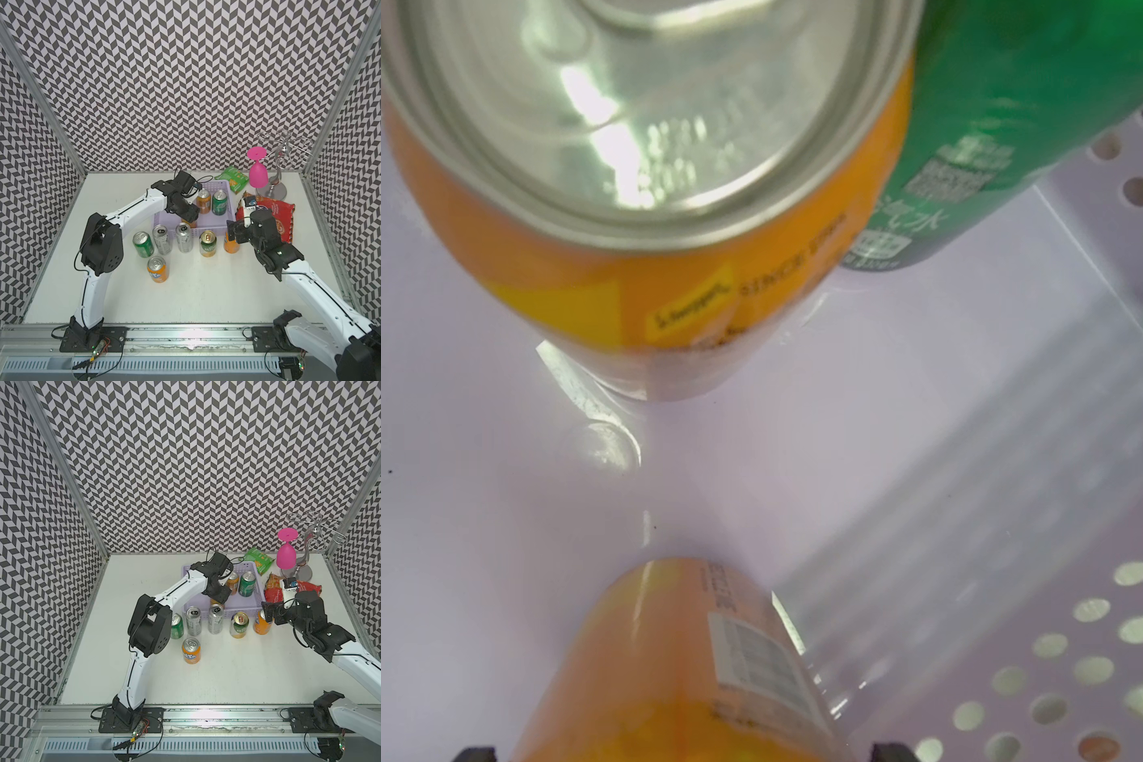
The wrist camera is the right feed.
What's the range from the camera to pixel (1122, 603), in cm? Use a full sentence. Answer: From the lens, pixel (1122, 603) is about 16.3 centimeters away.
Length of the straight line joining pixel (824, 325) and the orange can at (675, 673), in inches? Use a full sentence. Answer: Going straight from pixel (824, 325) to the orange can at (675, 673) covers 4.9 inches.
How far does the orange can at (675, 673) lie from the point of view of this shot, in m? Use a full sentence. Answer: The orange can at (675, 673) has a depth from the camera of 0.073 meters.
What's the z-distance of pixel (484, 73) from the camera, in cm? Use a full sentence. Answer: In camera coordinates, pixel (484, 73) has a depth of 5.4 centimeters.
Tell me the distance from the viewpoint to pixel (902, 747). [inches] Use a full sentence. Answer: Pixel (902, 747) has a depth from the camera of 3.2 inches.
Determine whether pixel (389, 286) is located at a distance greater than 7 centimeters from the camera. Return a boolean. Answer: True
